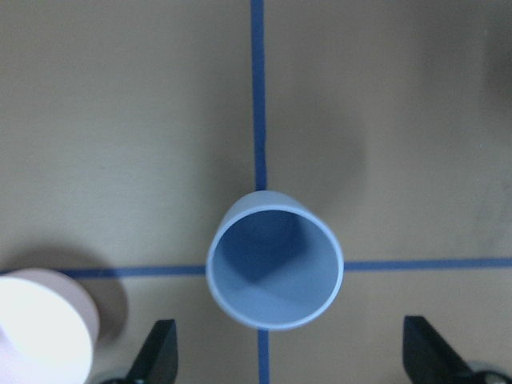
How far is the cup @ [49, 314] laterally from where the fingertips are? Answer: Left: 196 millimeters.
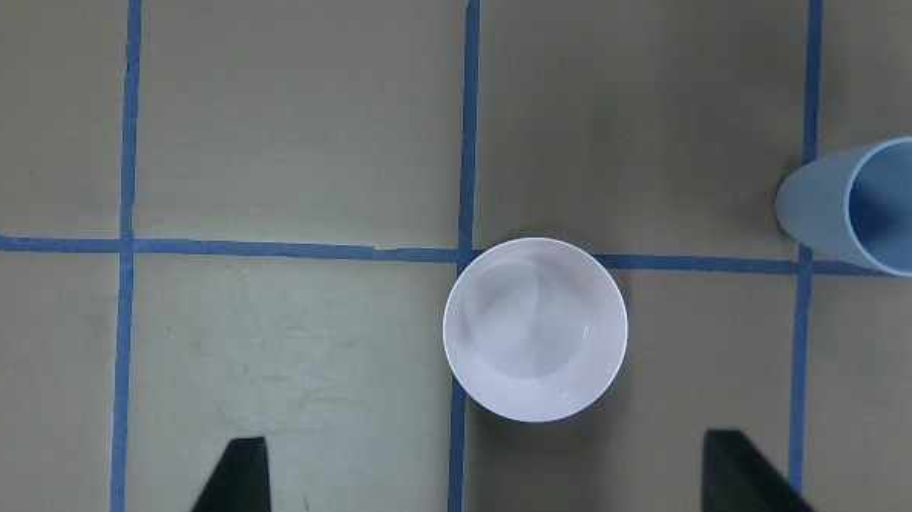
How far is the cup @ [845, 203] laterally from where the fingertips are? Answer: Right: 222 millimeters.
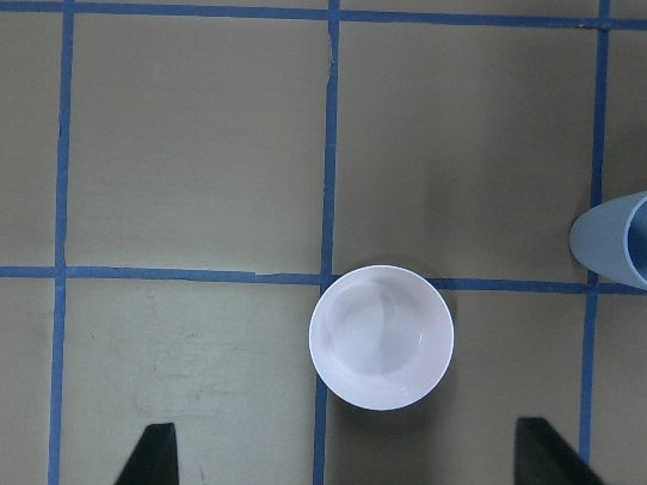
How far is the cup @ [623, 238] laterally from where the fingertips are? Answer: Right: 218 millimeters.
